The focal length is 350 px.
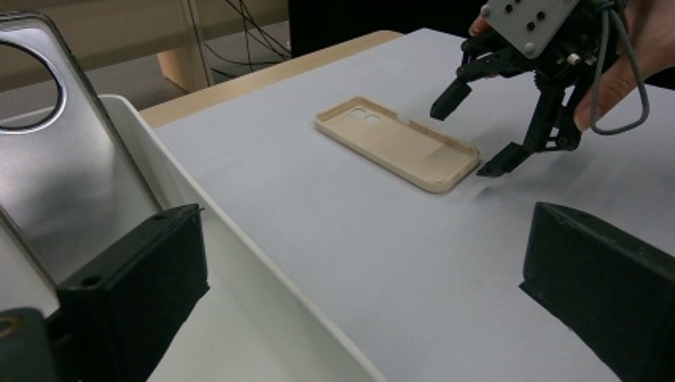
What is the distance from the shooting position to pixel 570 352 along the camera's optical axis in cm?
20.2

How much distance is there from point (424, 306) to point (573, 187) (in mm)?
202

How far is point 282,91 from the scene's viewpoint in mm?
458

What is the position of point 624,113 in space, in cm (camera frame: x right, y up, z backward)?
(34.4, 9.3, -41.0)

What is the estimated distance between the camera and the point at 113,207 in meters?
0.245

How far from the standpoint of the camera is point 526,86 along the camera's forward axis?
466mm

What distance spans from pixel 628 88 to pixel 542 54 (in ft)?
0.197

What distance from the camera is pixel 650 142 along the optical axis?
1.210ft

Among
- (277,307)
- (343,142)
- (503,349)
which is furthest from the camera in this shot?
(343,142)

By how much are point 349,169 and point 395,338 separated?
16.7 cm

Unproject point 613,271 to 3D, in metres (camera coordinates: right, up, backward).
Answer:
(0.054, -0.016, -0.067)

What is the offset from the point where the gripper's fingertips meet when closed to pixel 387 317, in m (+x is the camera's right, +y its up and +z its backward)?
(0.022, -0.072, -0.104)

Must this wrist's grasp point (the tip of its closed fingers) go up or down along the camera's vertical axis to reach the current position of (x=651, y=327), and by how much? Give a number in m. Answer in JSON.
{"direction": "down", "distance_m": 0.017}

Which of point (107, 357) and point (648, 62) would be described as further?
point (648, 62)

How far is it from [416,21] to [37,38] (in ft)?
4.039

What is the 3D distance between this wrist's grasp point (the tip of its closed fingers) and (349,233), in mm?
160

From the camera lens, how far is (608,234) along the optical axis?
71 mm

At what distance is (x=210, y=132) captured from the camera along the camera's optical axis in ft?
1.247

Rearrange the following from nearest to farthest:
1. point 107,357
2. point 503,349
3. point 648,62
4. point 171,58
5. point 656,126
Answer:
point 107,357 → point 503,349 → point 648,62 → point 656,126 → point 171,58

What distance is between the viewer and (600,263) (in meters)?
0.069

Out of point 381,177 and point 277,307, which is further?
point 381,177

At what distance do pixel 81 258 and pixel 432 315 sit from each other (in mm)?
237

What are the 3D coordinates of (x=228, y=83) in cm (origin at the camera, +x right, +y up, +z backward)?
(-16.4, 16.2, -51.9)

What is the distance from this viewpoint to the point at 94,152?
0.774 ft

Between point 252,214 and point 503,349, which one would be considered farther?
point 252,214

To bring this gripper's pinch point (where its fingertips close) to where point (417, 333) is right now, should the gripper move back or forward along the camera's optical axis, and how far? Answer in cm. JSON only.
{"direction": "forward", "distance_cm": 9.7}

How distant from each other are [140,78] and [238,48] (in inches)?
24.10
